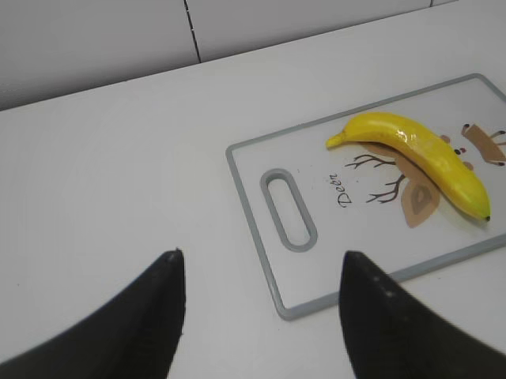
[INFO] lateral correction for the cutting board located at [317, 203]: 6.6 centimeters right
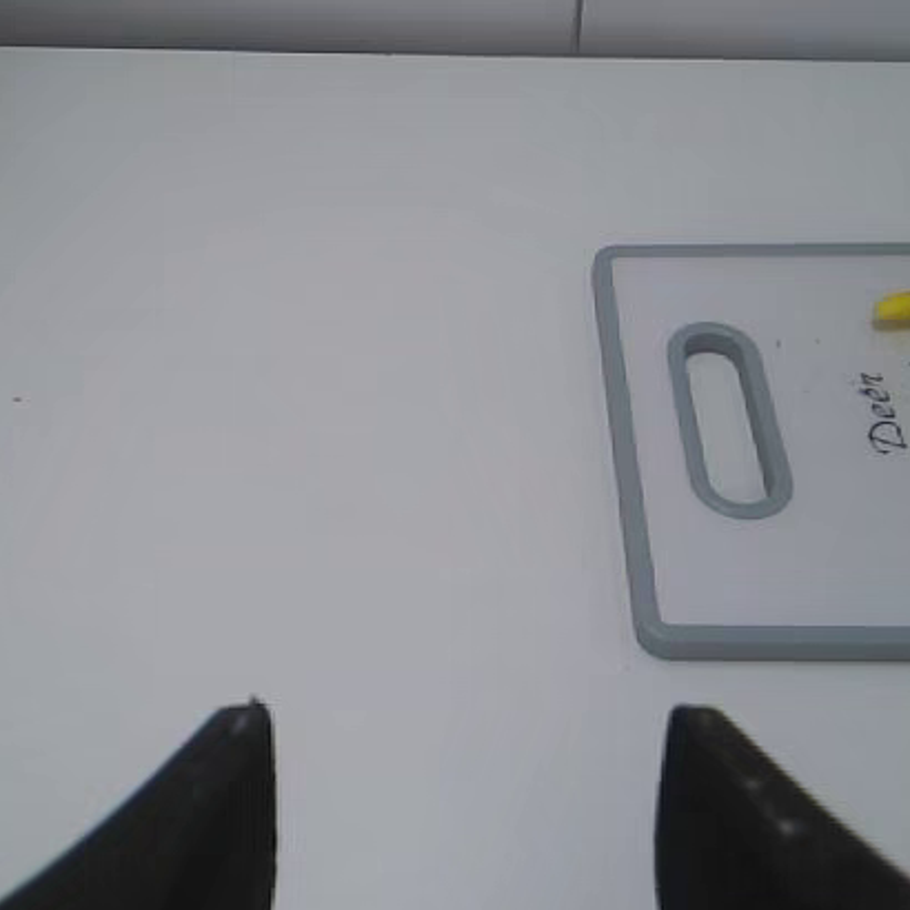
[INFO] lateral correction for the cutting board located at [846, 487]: 15.5 centimeters right
